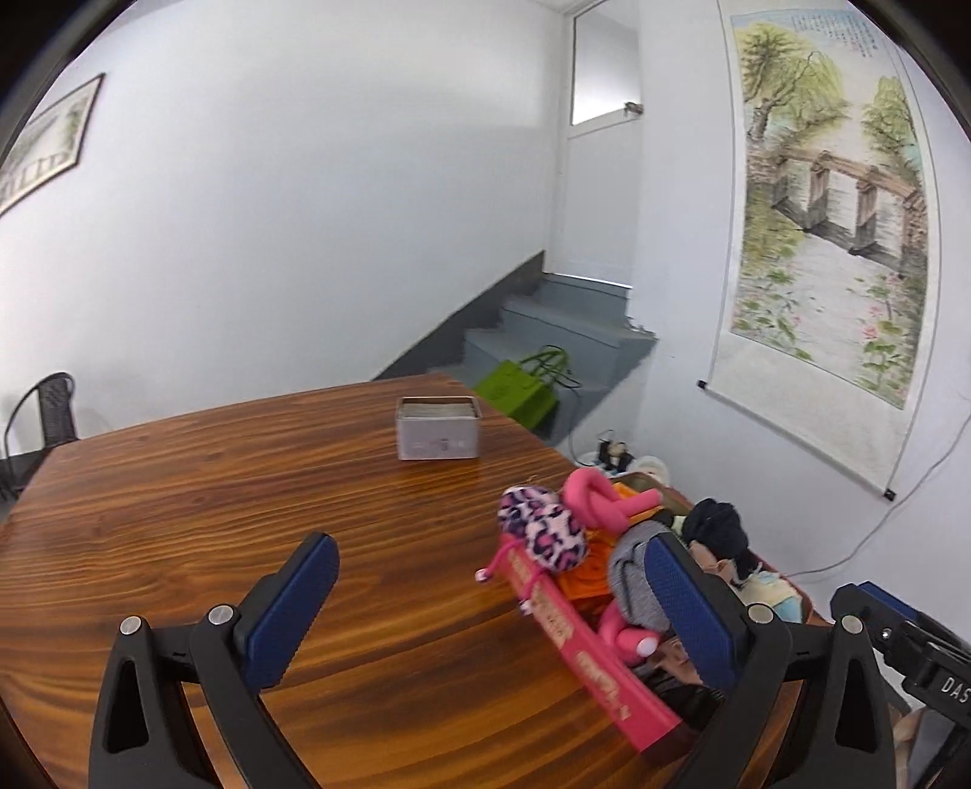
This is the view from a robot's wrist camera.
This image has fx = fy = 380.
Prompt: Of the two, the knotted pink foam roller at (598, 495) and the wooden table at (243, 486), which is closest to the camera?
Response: The knotted pink foam roller sits closer.

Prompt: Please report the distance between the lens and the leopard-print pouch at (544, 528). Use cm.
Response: Its depth is about 23.4 cm.

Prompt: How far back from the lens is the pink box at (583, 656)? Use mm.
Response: 212 mm, roughly.

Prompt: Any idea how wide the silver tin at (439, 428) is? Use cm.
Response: The silver tin at (439, 428): about 10.6 cm.

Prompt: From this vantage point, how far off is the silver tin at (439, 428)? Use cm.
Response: Estimated at 47.3 cm.

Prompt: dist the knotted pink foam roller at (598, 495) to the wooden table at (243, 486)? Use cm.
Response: It comes to 41.3 cm.

